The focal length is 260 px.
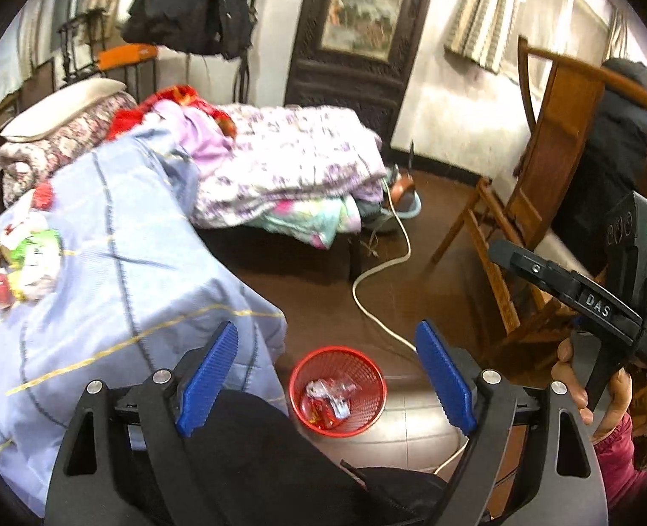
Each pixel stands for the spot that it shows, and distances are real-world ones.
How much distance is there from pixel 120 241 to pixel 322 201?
1.679 feet

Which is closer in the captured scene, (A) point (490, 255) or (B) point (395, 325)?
(A) point (490, 255)

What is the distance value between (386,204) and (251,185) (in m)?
0.57

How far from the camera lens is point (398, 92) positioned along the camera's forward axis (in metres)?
1.07

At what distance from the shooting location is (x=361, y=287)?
3.003 feet

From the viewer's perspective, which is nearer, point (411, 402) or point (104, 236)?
point (104, 236)

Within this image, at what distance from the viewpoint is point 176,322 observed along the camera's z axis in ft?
0.79

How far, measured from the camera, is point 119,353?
18.8 centimetres

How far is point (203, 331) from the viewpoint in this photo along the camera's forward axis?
28.8 centimetres

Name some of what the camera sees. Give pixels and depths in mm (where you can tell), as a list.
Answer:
- red mesh basket [338,392]
- white cable [374,270]
- wooden chair [539,203]: 492 mm
- blue checked cloth [127,279]: 225 mm

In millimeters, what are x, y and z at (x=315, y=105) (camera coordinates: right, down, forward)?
(-44, -789, 1147)

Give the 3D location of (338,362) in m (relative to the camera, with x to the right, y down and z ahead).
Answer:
(0.036, 0.241, 0.601)

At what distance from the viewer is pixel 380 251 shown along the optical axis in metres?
1.05

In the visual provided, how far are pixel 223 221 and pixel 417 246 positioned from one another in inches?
32.89

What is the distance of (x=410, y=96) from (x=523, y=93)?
933mm

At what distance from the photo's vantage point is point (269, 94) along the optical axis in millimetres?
1311

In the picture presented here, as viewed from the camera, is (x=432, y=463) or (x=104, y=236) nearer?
(x=104, y=236)

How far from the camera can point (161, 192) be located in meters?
0.32
